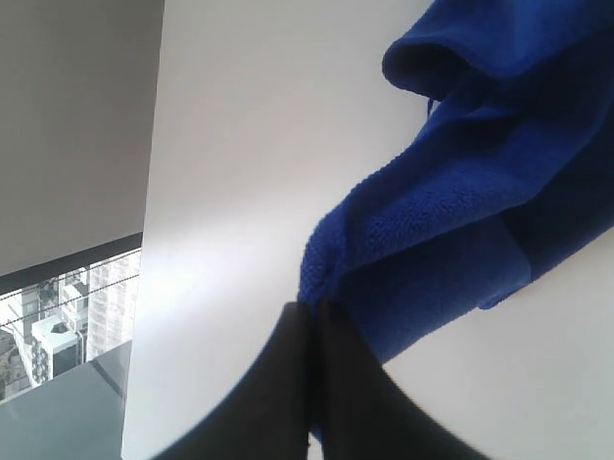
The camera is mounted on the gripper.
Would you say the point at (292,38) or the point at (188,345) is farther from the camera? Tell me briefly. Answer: Probably the point at (188,345).
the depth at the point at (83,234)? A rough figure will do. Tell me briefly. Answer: Roughly 944 mm from the viewpoint.
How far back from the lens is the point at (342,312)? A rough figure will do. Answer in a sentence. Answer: The camera is 109 mm from the point at (342,312).
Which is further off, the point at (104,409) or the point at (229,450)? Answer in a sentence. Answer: The point at (104,409) is more distant.
